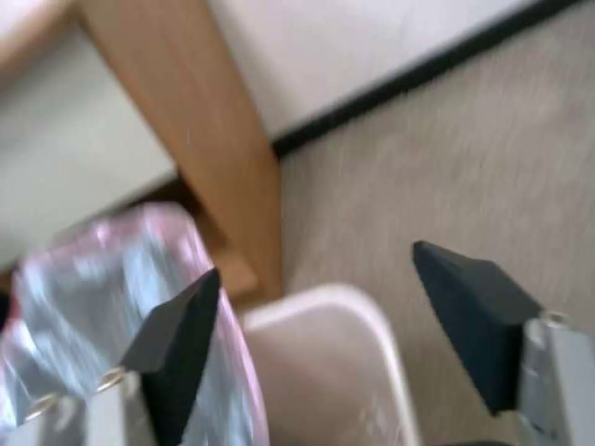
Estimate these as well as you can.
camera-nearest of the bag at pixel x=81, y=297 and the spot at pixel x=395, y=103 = The bag at pixel x=81, y=297
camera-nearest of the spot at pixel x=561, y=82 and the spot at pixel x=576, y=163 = The spot at pixel x=576, y=163
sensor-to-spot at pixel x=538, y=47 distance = 63.2 cm
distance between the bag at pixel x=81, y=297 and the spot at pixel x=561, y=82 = 79.5 cm
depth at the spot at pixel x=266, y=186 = 66.9 cm
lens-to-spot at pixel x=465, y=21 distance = 63.8 cm
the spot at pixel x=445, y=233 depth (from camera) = 53.4 cm
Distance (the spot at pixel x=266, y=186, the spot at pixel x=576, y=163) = 55.8 cm
